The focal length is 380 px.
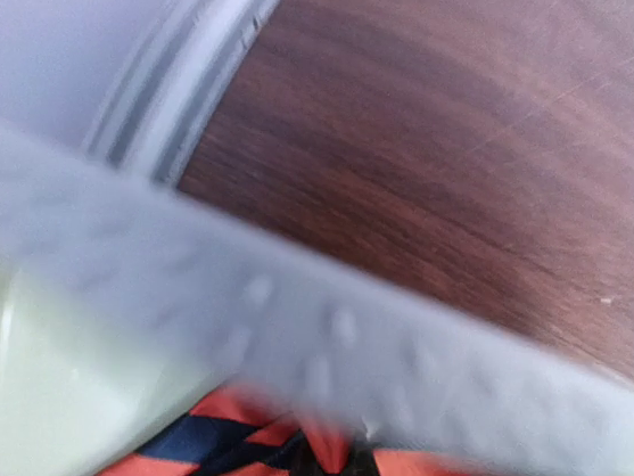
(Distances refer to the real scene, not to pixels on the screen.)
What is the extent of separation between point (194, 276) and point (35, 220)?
6.0cm

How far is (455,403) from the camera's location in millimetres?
105

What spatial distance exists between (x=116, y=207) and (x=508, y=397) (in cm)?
13.9

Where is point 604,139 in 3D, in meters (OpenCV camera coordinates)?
(0.110, -0.039, 0.116)

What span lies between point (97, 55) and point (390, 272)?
122 millimetres

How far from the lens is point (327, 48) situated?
114mm

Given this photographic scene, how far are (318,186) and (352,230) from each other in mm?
17

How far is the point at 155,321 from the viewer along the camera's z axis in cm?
10.7

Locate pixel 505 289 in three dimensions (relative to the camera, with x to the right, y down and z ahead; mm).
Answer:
(63, 17, 116)

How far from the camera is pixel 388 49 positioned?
114 millimetres

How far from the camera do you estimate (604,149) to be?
0.380 ft

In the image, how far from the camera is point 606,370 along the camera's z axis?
117 millimetres

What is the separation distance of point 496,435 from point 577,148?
10.5 centimetres

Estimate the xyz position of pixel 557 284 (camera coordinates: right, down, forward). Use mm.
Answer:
(84, 16, 116)

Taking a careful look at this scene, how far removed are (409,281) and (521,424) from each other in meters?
0.063

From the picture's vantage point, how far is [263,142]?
0.114m

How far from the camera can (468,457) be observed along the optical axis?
101 mm

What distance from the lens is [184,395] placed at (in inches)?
4.25
